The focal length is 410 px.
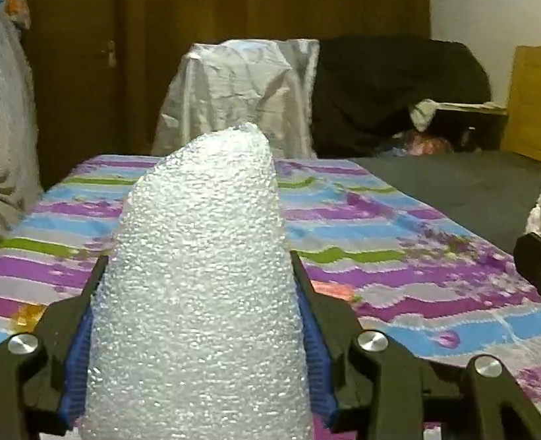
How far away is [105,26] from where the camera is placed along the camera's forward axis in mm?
2263

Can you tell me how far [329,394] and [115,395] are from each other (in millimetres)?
44

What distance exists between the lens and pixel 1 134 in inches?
57.21

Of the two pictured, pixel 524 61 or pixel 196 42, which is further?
pixel 196 42

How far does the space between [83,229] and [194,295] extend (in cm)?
70.5

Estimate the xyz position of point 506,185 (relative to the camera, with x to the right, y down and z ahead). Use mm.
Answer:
(795, -86, 1186)

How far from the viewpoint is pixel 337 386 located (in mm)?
74

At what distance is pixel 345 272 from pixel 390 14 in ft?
7.00

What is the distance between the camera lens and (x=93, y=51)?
7.543ft

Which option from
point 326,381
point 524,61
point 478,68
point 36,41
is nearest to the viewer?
point 326,381

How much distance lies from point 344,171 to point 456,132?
0.78 meters

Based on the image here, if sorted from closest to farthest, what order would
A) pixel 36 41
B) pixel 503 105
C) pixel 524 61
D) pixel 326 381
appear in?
pixel 326 381
pixel 524 61
pixel 503 105
pixel 36 41

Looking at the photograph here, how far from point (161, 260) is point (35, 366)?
39 millimetres

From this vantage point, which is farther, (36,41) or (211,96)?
(36,41)

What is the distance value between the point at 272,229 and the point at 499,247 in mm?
797

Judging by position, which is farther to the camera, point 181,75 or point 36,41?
point 36,41

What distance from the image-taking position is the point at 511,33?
5.338 feet

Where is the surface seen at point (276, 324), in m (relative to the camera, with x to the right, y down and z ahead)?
(0.002, 0.024, 0.091)

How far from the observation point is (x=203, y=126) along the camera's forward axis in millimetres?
1672

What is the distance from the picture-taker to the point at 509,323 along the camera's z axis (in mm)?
500

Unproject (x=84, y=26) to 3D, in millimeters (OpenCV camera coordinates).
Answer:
(-1194, -1264, 2228)

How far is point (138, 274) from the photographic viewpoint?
0.09 m

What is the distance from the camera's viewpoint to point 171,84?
2.00m
